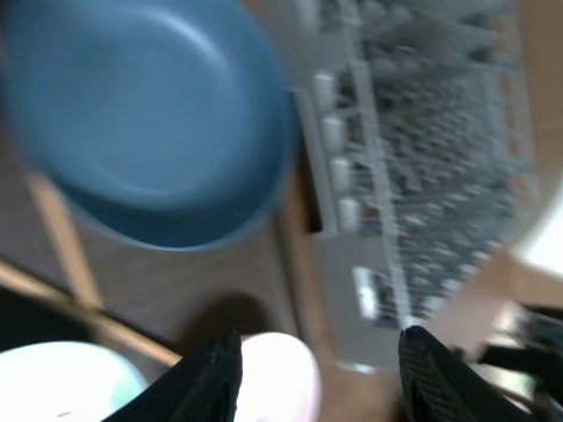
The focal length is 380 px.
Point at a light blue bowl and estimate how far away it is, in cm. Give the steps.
Location: (147, 101)
Edges: (11, 124), (296, 124)
Apparent span = 296 - 11 = 285 px
True span ≈ 19.8 cm
Depth = focal length * true span / apparent span = 380 * 19.8 / 285 = 26.4 cm
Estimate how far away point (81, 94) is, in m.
0.25
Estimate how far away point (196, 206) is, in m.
0.31
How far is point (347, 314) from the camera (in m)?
0.40
